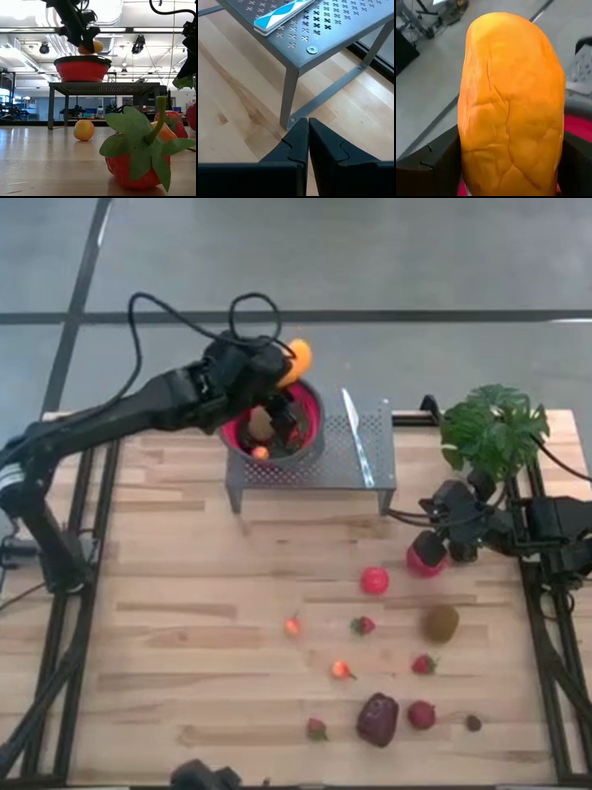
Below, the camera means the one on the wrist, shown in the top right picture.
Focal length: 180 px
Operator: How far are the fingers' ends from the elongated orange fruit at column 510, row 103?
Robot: Approximately 0.041 metres
